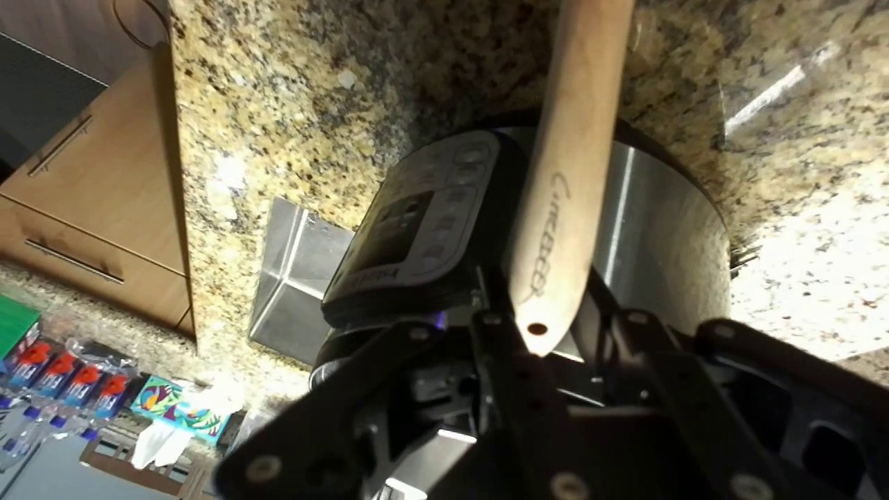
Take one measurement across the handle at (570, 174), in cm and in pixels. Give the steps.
True size: about 2.2 cm
Opposite edges: (530, 166), (606, 182)
Apparent size = sqrt((606 - 530)^2 + (182 - 166)^2) = 78 px
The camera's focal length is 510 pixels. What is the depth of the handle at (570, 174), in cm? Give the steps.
Distance from the camera = focal length * true size / apparent size = 510 * 2.2 / 78 = 14.4 cm
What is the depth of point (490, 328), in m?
0.12
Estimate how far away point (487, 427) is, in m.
0.10
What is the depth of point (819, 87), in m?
0.27
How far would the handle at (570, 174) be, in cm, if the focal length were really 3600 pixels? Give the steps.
Distance from the camera = focal length * true size / apparent size = 3600 * 2.2 / 78 = 101.5 cm
